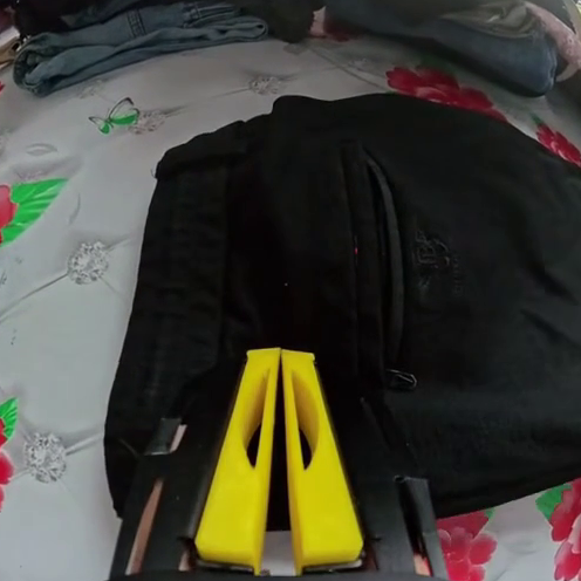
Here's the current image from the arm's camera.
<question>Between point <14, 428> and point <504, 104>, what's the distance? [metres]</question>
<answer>0.731 m.</answer>
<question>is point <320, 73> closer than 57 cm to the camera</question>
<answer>Yep.</answer>
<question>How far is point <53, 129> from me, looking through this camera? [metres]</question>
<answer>0.330 m.</answer>
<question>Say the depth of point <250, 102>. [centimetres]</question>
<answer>35.4 cm.</answer>
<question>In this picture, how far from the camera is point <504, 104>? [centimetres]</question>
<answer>41.5 cm.</answer>
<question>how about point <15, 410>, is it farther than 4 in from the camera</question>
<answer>Yep.</answer>
